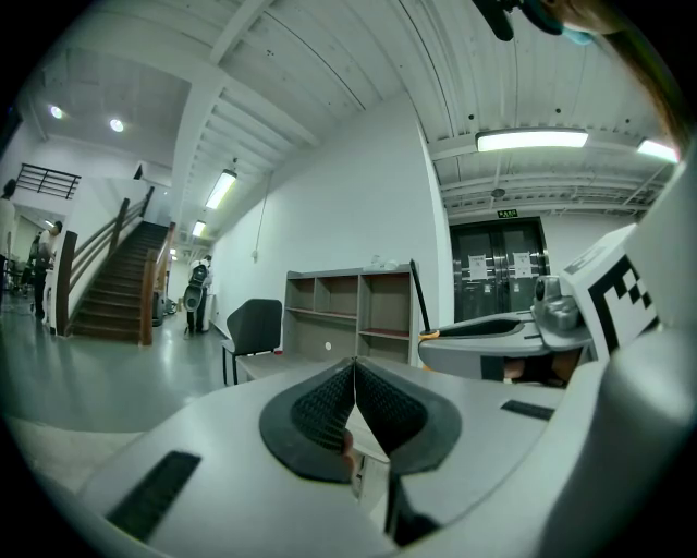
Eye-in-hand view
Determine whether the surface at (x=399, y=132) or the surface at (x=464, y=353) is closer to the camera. the surface at (x=464, y=353)
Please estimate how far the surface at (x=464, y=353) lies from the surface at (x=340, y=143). 66.1 inches
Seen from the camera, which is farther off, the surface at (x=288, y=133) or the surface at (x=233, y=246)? the surface at (x=233, y=246)
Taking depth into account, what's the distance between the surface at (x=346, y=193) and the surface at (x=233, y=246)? 95.6 inches
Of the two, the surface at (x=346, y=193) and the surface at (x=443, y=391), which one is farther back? the surface at (x=346, y=193)
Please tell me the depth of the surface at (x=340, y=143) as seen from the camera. 47.8 inches
